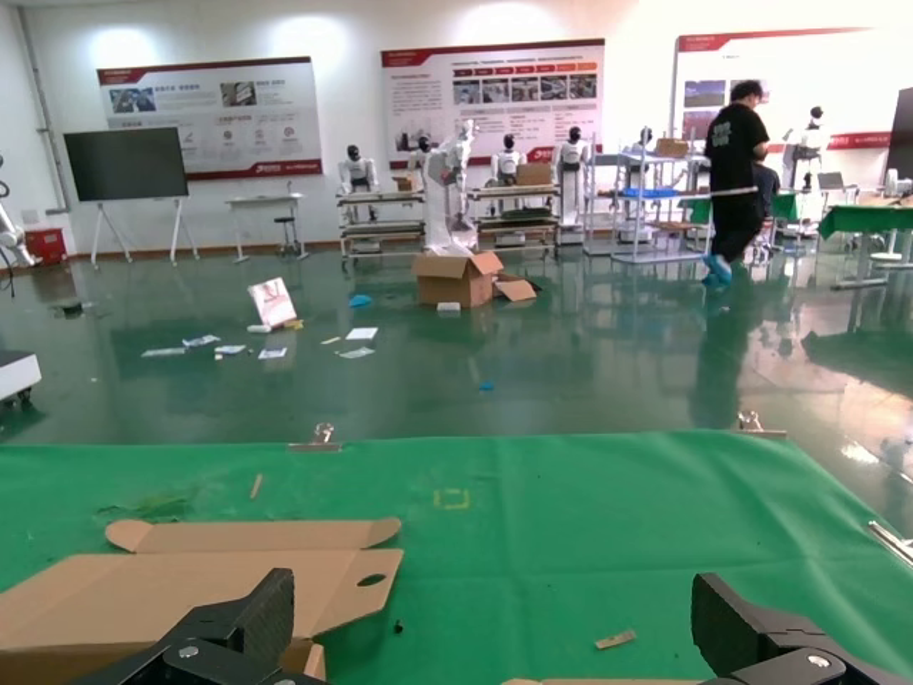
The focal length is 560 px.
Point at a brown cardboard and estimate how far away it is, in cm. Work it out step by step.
Location: (448, 278)
Endpoints: (418, 281), (491, 279)
Size in pixels = sqrt((491 - 418)**2 + (281 - 279)**2) = 73 px
Real size ~ 58.3 cm
Distance = focal length * real size / size in pixels = 560 * 58.3 / 73 = 447.2 cm
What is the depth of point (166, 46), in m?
6.490
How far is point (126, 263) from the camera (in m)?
7.040
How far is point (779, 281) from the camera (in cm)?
522.5
